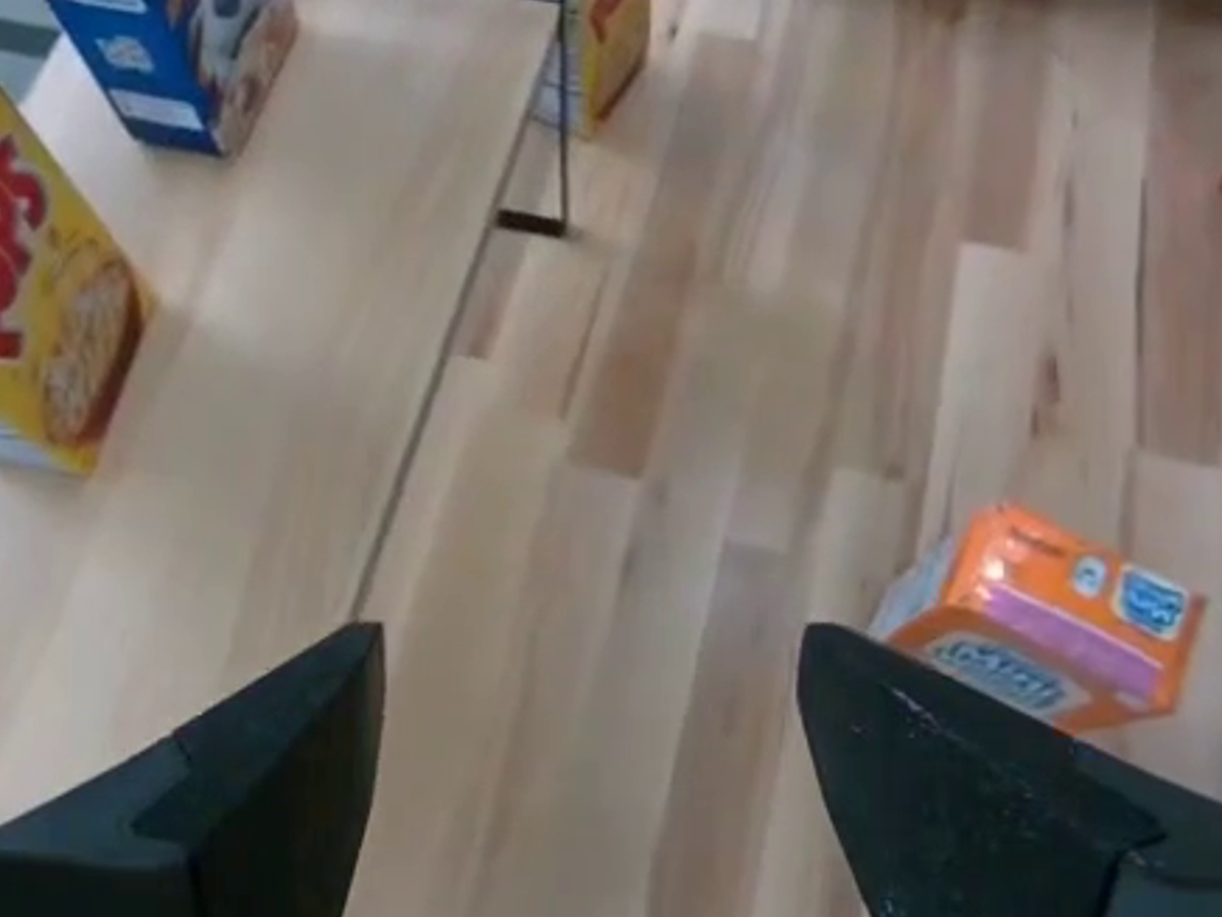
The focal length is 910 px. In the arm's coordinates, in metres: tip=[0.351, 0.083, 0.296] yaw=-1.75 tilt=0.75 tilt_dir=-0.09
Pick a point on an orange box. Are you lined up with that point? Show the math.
Orange box: pixel (1024, 609)
Going straight down, the gripper lands at: (608, 830)
Offset right in the image ≈ 0.136 m
Offset up in the image ≈ 0.058 m
Image right, in the arm's axes = (cos(yaw), sin(yaw)) = (cos(-1.75), sin(-1.75)) = (-0.178, -0.984)
Image up, in the arm's axes = (-sin(yaw), cos(yaw)) = (0.984, -0.178)
Move = offset right × image right + offset up × image up = 0.136 × (-0.178, -0.984) + 0.058 × (0.984, -0.178) = (0.033, -0.144) m
Target = tip + move = (0.351, 0.083) + (0.033, -0.144) = (0.384, -0.061) m
Length of the move = √(0.033² + (-0.144)²) = 0.148 m
Lined up (within 0.02 m)? 0.148 ≥ 0.02, so no
